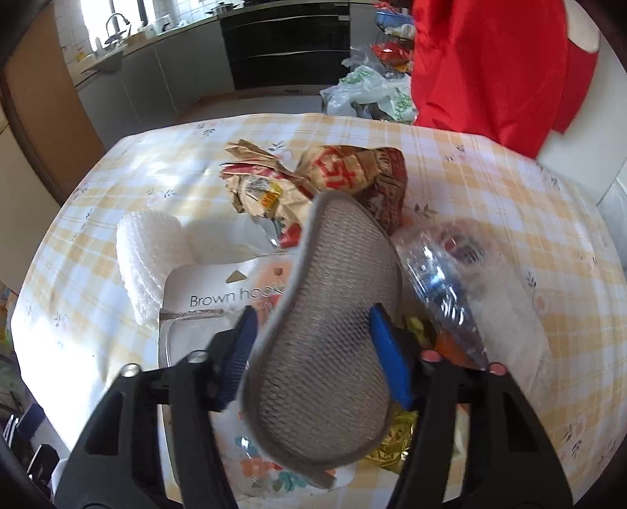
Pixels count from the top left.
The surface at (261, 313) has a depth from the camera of 5.4 inches.
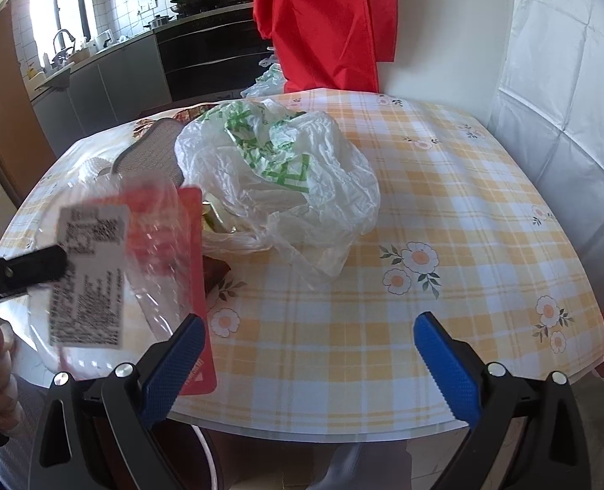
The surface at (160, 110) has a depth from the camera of 69.5 inches.
